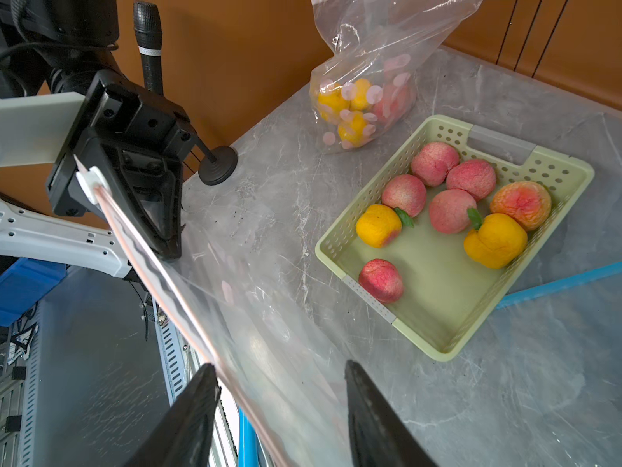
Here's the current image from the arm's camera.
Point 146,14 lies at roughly 39.6 centimetres from the camera.
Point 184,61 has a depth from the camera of 54.6 centimetres.
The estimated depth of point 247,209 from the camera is 58.4 centimetres.
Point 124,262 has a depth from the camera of 40.0 centimetres.
